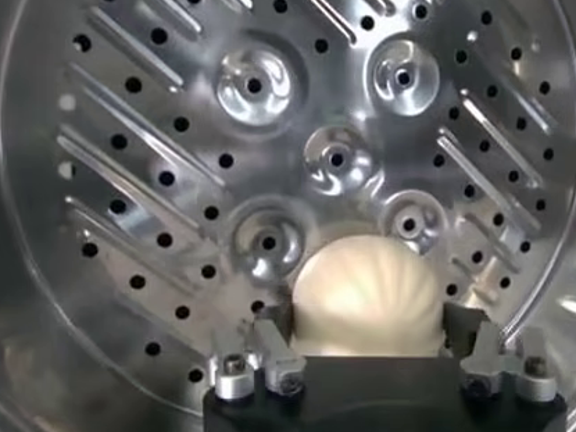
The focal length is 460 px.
The surface at (170, 253) is how far from the camera?
a: 21.5 centimetres
b: 8.7 centimetres
c: 13.7 centimetres
d: 33.8 centimetres
=> a: 21.5 centimetres
If I'm looking through this camera, how far away is the surface at (443, 364)?
a: 67.7 centimetres
b: 140.9 centimetres
c: 32.6 centimetres
d: 15.7 centimetres
=> d: 15.7 centimetres
Camera-to-surface at (167, 185) range?
a: 21.0 centimetres
b: 12.2 centimetres
=> a: 21.0 centimetres
Find the real distance, not the image one, between the surface at (170, 253) and the surface at (376, 310).
a: 9.9 centimetres
b: 5.5 centimetres
=> a: 9.9 centimetres
Estimate the distance between the camera and the surface at (361, 418).
a: 4.1 centimetres
b: 13.2 centimetres
c: 6.1 centimetres
d: 9.0 centimetres
=> b: 13.2 centimetres
How far are the surface at (201, 32) and the surface at (443, 364) from each other?
a: 30.4 centimetres
b: 16.6 centimetres
=> b: 16.6 centimetres
